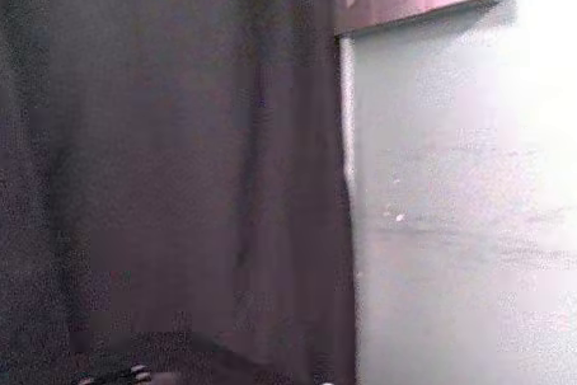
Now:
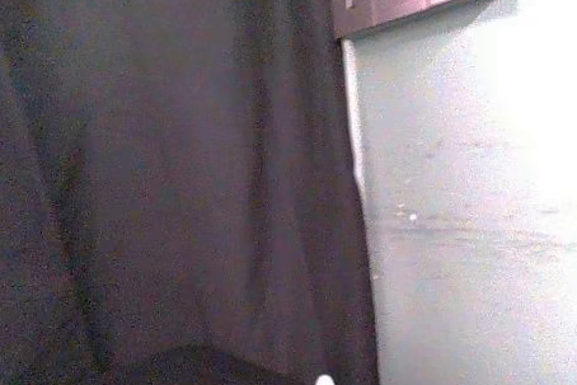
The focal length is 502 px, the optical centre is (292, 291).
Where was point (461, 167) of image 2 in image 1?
[451, 170]
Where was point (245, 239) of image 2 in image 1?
[233, 229]
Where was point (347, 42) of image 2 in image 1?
[346, 40]
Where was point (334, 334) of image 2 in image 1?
[316, 330]
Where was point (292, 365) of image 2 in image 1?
[273, 355]
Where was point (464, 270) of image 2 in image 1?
[448, 272]
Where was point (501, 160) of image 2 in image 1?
[490, 165]
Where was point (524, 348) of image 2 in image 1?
[502, 352]
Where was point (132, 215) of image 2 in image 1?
[120, 196]
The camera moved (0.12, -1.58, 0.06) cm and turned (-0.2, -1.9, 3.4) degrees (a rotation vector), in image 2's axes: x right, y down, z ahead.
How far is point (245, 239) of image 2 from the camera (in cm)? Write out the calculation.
In image 1: (233, 229)
Lens distortion: small
Corrected for the turn = (233, 229) rotated by (0.2, 1.9, -3.4) degrees = (246, 231)
Shift in y = 231 − 239 = -8 px, too small to triangulate
Depth ≈ 87.5 cm
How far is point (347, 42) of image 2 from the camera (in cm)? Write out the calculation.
In image 1: (346, 40)
Lens distortion: small
Corrected for the turn = (346, 40) rotated by (0.2, 1.9, -3.4) degrees = (348, 34)
Shift in y = 34 − 42 = -8 px, too small to triangulate
Depth ≈ 82.4 cm
